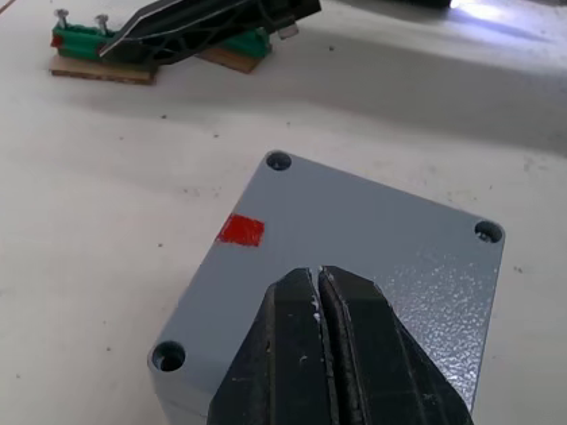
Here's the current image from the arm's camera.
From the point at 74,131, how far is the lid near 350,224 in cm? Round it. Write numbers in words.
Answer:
Fourteen centimetres
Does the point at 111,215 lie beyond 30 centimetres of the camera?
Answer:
Nope
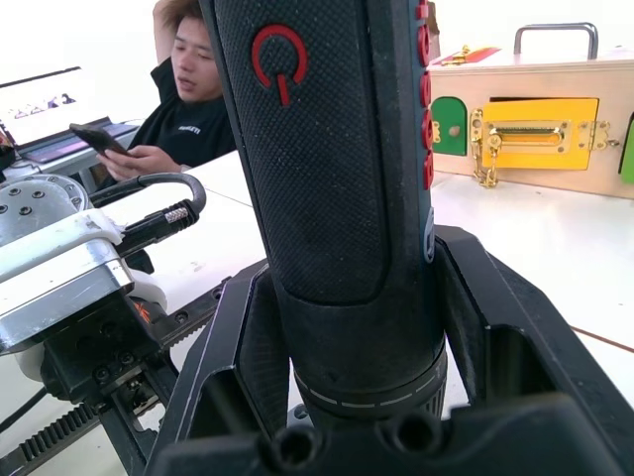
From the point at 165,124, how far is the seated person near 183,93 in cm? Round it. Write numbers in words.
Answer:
Nine centimetres
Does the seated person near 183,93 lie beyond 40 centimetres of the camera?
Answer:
Yep
